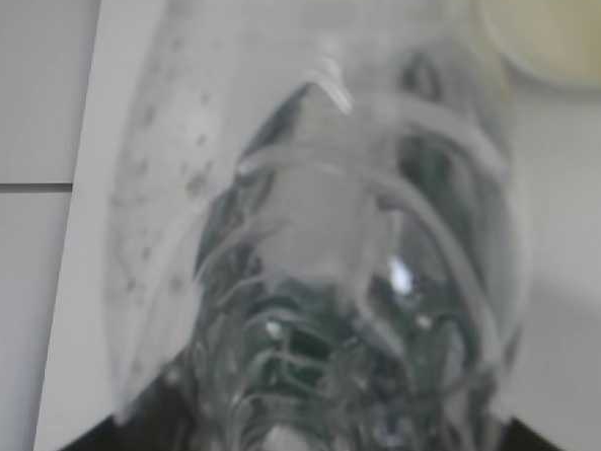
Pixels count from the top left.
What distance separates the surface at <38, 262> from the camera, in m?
0.413m

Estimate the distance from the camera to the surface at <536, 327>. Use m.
0.226m

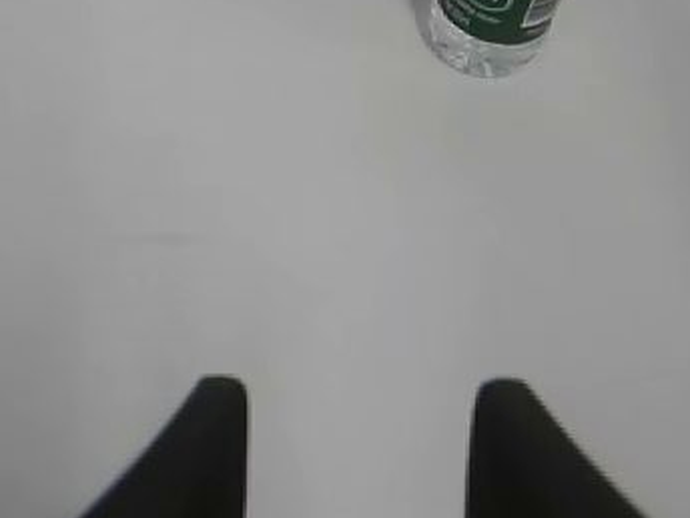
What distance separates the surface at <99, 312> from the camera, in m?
0.380m

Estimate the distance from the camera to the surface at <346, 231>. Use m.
0.414m

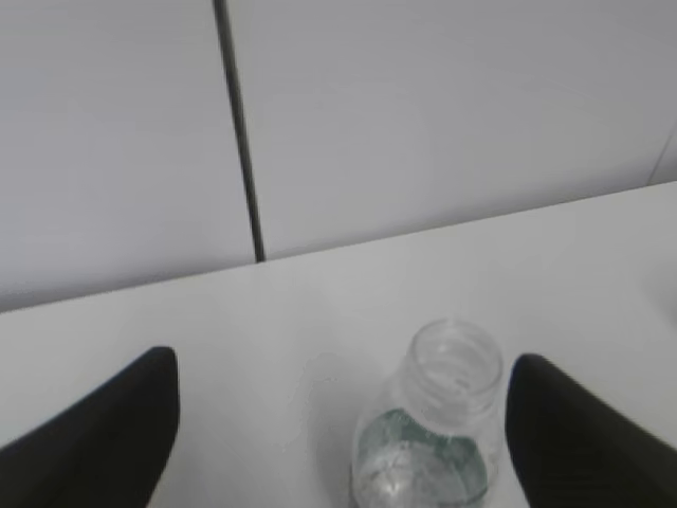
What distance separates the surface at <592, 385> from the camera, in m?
0.351m

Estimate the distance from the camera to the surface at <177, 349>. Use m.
0.374m

